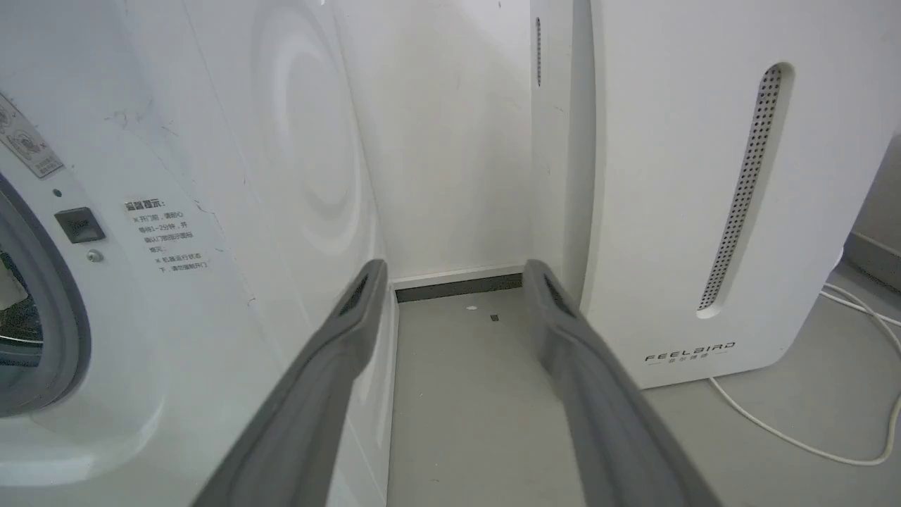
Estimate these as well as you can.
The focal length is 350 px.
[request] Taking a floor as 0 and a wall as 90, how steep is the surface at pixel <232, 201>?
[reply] 89 degrees
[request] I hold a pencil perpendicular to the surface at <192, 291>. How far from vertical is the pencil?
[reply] 89 degrees
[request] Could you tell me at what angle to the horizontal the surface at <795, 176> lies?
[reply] 89 degrees
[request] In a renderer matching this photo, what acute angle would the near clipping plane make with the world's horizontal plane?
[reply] 57 degrees
